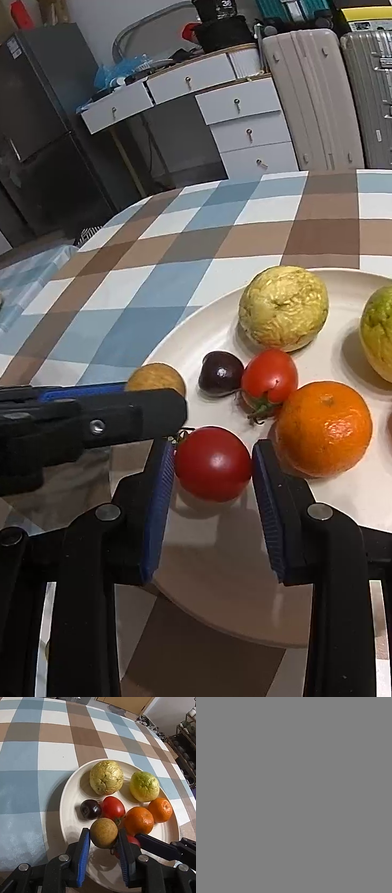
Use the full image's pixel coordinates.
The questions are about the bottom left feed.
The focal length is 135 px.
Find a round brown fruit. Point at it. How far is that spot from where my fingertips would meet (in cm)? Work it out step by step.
Where the fingertips would meet: pixel (103, 833), depth: about 13.1 cm
Round brown fruit: pixel (104, 833), depth: about 10.6 cm
Forward = object depth - fingertip depth = 10.6 - 13.1 = -2.5 cm
Right of the fingertips: about 0.1 cm
Down from the fingertips: about -0.6 cm
Total distance = sqrt(forward^2 + right^2 + down^2) = sqrt((-2.5)^2 + 0.1^2 + (-0.6)^2) = 2.6 cm
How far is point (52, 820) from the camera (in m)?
0.143
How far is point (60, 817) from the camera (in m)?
0.122
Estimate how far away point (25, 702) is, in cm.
22.7
